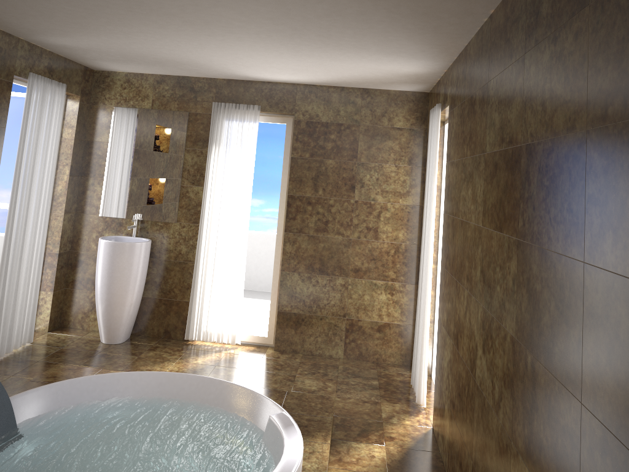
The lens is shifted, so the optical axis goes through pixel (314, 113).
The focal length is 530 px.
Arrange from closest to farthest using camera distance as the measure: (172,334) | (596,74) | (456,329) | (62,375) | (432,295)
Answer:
(596,74) < (456,329) < (62,375) < (432,295) < (172,334)

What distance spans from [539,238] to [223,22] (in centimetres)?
222

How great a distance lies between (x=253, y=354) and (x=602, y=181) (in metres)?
4.11

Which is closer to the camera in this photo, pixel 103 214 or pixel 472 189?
pixel 472 189

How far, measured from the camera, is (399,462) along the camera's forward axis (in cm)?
309

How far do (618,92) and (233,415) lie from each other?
3079mm

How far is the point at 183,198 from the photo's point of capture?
5120mm

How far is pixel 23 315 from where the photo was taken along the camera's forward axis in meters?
4.37

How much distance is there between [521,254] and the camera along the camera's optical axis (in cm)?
196

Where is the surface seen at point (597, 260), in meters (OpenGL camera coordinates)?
(0.72, -0.37, -1.34)

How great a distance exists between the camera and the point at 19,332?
434 cm

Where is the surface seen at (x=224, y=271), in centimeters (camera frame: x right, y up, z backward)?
(-84, -148, -496)

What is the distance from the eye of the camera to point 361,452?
10.4 feet

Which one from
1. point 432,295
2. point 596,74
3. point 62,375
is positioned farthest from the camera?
point 432,295

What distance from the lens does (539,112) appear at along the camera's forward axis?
6.14ft

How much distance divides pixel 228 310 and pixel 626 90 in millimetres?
4403

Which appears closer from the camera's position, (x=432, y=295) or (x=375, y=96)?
(x=432, y=295)

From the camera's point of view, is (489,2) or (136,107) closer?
(489,2)

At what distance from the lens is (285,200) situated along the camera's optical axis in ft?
16.9

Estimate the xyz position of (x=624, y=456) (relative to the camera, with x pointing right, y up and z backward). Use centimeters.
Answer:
(67, -74, -115)

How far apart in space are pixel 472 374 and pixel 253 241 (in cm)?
528

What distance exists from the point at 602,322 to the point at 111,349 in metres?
4.36

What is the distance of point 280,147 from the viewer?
21.1m
